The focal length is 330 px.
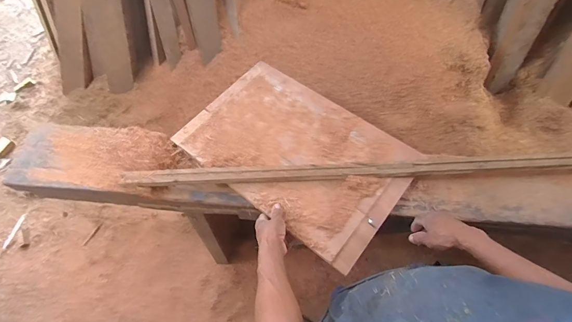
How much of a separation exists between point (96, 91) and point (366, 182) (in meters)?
1.612

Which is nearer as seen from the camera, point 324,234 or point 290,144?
point 324,234

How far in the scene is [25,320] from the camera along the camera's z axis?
1.480 m

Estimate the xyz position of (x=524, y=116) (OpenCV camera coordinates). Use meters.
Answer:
(0.885, -0.164, 1.180)

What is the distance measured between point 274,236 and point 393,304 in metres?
0.303

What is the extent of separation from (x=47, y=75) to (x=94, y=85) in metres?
0.512

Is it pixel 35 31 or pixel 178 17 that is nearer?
pixel 178 17

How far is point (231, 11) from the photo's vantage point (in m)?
1.263

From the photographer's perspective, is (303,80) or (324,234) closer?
(324,234)

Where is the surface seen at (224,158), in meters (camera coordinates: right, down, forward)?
(-0.154, -0.005, 0.851)

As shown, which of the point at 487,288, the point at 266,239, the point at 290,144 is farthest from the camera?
the point at 290,144

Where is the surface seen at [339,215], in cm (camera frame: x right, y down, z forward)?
(12.5, 12.8, 75.9)

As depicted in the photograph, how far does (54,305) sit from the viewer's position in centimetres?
149.6

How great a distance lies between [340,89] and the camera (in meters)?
1.170

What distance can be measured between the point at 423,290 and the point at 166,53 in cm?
149.3

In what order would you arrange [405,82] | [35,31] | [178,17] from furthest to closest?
[35,31] > [178,17] > [405,82]

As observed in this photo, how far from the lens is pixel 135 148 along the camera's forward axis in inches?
34.54

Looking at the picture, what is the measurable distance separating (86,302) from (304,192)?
1.252m

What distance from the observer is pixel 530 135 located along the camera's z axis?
3.654ft

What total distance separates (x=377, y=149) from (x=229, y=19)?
31.63 inches

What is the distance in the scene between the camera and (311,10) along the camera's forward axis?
120.2 cm

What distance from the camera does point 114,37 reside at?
1.544 m

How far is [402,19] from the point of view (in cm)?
110.8
